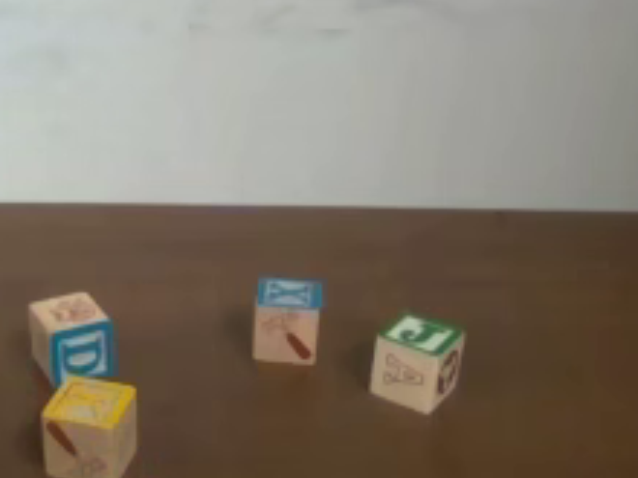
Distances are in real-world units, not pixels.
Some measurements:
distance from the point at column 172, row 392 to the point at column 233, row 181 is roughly 22.7 centimetres
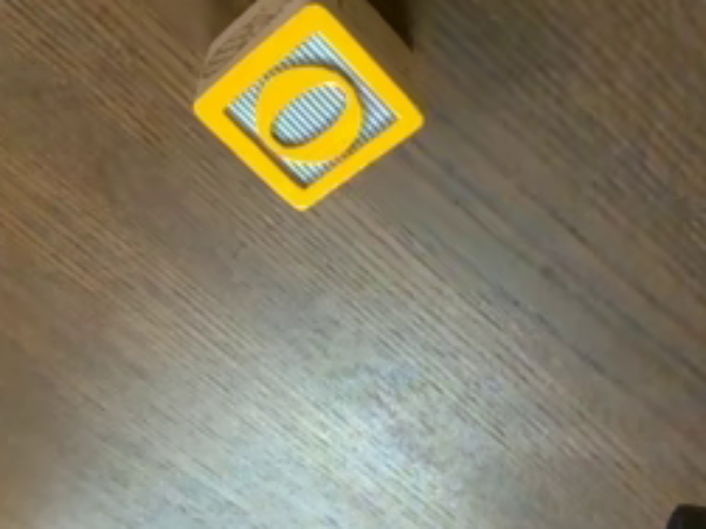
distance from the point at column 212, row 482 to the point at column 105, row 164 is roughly 10.6 centimetres
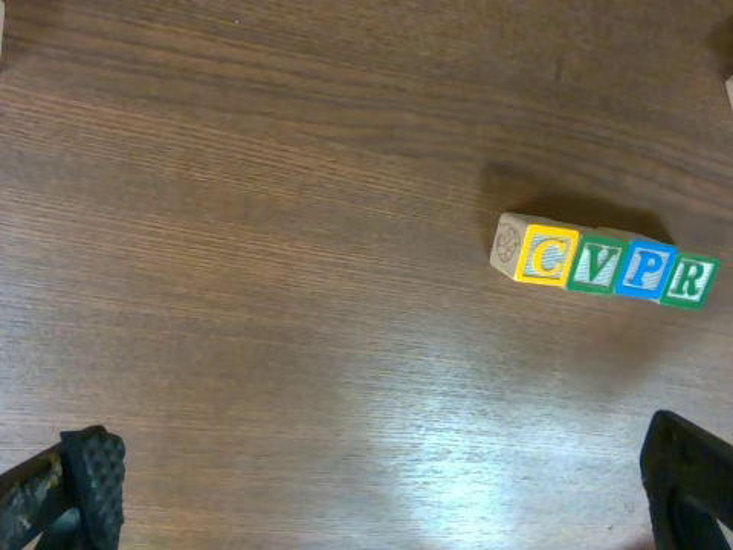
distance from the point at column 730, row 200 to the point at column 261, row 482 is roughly 32.8 centimetres
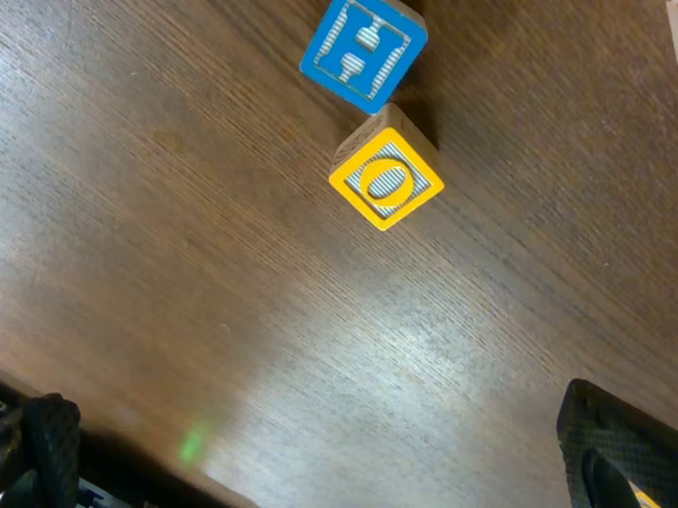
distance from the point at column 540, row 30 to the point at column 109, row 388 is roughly 32.1 centimetres
